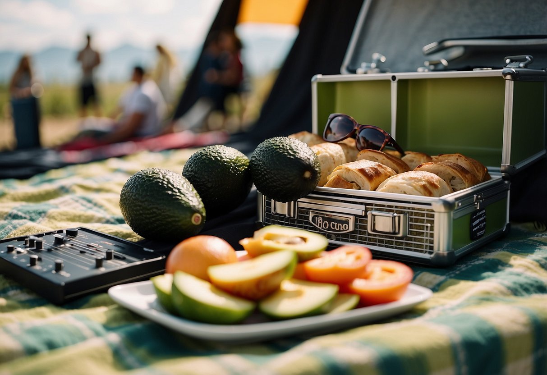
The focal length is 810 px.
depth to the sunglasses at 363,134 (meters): 1.293
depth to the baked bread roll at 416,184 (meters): 1.055
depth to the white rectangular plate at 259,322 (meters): 0.837
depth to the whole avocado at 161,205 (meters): 1.046
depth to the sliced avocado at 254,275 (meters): 0.818
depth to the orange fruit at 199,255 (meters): 0.888
